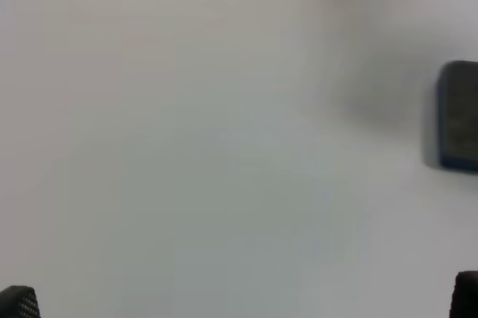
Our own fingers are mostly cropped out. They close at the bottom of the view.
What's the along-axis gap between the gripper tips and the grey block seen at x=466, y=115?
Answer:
32.9 cm
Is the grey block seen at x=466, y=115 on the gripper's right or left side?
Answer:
Right
